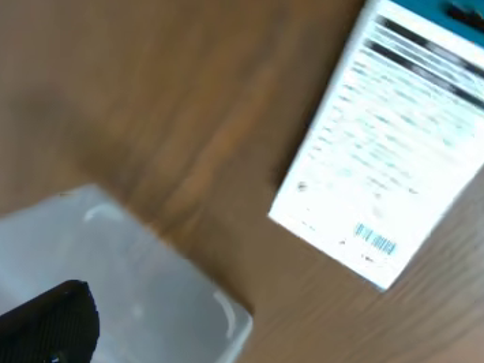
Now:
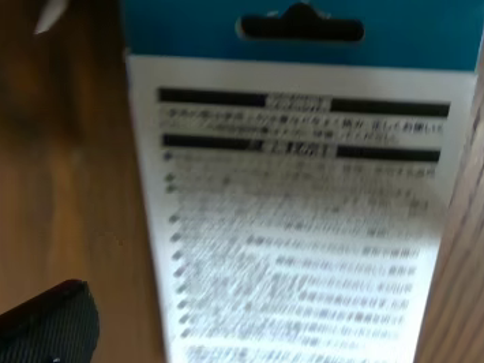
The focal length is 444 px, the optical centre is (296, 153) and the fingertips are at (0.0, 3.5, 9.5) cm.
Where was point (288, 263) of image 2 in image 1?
[391, 140]
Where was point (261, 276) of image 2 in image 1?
[371, 140]
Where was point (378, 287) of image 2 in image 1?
[432, 177]
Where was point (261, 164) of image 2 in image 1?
[408, 77]
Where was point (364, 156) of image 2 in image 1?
[462, 96]
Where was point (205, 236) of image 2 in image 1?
[356, 104]
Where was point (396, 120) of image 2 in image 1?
out of view
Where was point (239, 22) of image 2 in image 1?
[438, 1]
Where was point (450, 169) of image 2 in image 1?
out of view
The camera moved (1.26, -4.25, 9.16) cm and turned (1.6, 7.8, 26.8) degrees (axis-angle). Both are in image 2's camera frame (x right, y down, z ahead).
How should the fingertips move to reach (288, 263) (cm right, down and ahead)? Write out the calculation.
Same point in image 1: (391, 140)
Lens distortion: small
With the camera's turn undone = (391, 140) rotated by (-1.6, -7.8, -26.8) degrees = (318, 125)
Shift in y = 125 - 263 = -138 px
Pixels from centre = 125 - 153 = -28 px
Depth = (focal length · move down - pixels from centre · move ahead) / shift = (444 · (-4.25) - (-28) · 9.16) / (-138) = (-1887 - (-256.48)) / (-138) = -1630.52 / (-138) = 11.8 cm
Right of the camera = (x - centre x) · depth / focal length = (288 - 296) · 11.8 / 444 = -0.2 cm
Down from the camera = (y - centre y) · depth / focal length = (263 - 153) · 11.8 / 444 = 2.9 cm
Offset = (right, down, depth) - fingertips = (-0.2, 2.9, 11.8) - (0.0, 3.5, 9.5) = (-0.2, -0.6, 2.3) cm
Between the fingers? no
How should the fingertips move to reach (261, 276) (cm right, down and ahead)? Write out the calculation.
Same point in image 1: (371, 140)
Lens distortion: small
With the camera's turn undone = (371, 140) rotated by (-1.6, -7.8, -26.8) degrees = (301, 134)
Shift in y = 134 - 276 = -142 px
Pixels from centre = 134 - 153 = -19 px
Depth = (focal length · move down - pixels from centre · move ahead) / shift = (444 · (-4.25) - (-19) · 9.16) / (-142) = (-1887 - (-174.04)) / (-142) = -1712.96 / (-142) = 12.1 cm
Right of the camera = (x - centre x) · depth / focal length = (261 - 296) · 12.1 / 444 = -1.0 cm
Down from the camera = (y - centre y) · depth / focal length = (276 - 153) · 12.1 / 444 = 3.4 cm
Offset = (right, down, depth) - fingertips = (-1.0, 3.4, 12.1) - (0.0, 3.5, 9.5) = (-1.0, -0.1, 2.6) cm
Between the fingers? no
